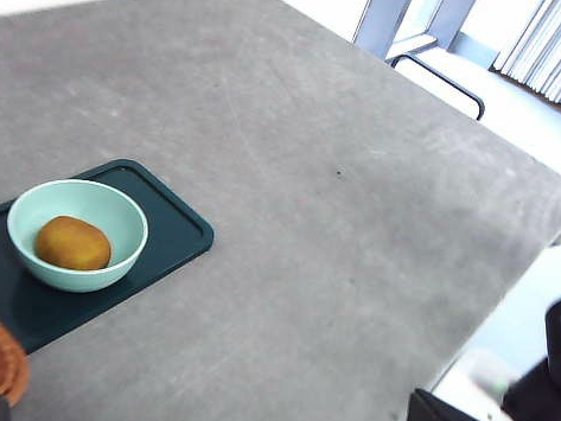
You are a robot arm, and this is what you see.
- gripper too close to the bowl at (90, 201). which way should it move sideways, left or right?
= right
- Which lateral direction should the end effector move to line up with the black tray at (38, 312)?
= left
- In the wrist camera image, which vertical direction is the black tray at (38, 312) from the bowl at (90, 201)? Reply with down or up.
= down
